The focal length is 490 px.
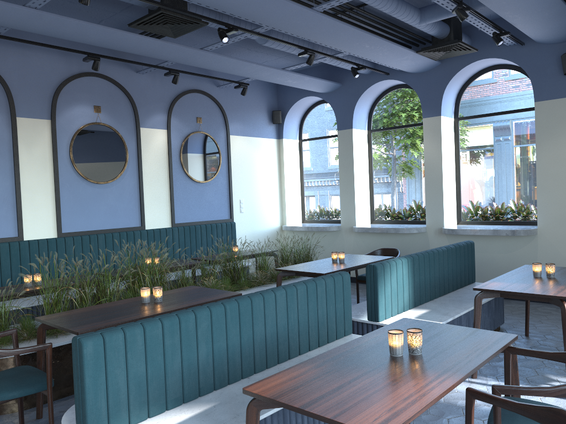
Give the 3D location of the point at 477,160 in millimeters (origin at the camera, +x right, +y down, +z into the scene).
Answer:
(2995, -795, 7536)

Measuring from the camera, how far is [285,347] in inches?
131

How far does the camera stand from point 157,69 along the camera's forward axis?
298 inches

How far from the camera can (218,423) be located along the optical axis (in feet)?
8.08

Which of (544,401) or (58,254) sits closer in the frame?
(544,401)

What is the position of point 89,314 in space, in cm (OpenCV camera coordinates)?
(-143, 76, 363)

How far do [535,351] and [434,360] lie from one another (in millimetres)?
616

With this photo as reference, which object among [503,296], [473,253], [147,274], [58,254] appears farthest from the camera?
[58,254]

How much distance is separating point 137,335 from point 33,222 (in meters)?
4.44

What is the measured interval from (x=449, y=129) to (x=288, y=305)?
532 cm

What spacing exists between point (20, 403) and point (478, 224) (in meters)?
6.47

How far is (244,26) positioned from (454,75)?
3.25m

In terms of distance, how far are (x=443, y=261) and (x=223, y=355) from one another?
10.1 feet

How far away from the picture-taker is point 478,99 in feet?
24.5

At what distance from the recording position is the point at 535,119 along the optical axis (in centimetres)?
651

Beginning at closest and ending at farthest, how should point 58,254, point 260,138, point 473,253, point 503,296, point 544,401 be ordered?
1. point 544,401
2. point 503,296
3. point 473,253
4. point 58,254
5. point 260,138

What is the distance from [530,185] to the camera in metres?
7.05

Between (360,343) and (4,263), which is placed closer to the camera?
(360,343)

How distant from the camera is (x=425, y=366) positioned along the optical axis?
7.49ft

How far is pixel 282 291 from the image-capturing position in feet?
10.9

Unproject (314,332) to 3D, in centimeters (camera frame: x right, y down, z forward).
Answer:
(23, 87, 355)

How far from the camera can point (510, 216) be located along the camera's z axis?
7257 millimetres

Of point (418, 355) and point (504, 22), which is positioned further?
point (504, 22)
